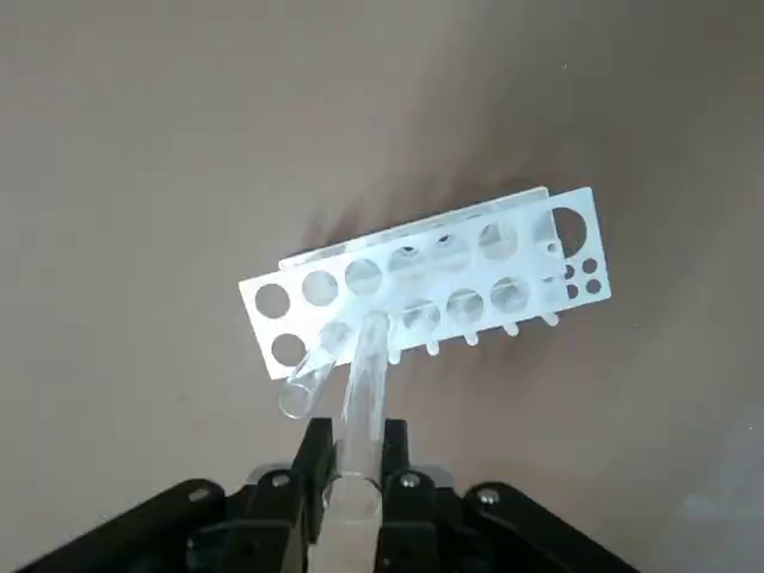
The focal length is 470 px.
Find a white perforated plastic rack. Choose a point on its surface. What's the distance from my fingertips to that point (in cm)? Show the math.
Where the fingertips would meet: pixel (359, 443), depth ≈ 15.6 cm
White perforated plastic rack: pixel (468, 271), depth ≈ 28.2 cm
Forward = object depth - fingertip depth = 28.2 - 15.6 = 12.6 cm
Right of the fingertips ≈ 6.0 cm
Down from the fingertips ≈ -6.4 cm
Straight-line distance = √(forward² + right² + down²) = √(12.6² + 6.0² + (-6.4)²) = 15.4 cm
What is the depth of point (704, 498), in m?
0.41
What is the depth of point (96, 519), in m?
0.46
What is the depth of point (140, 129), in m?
0.37
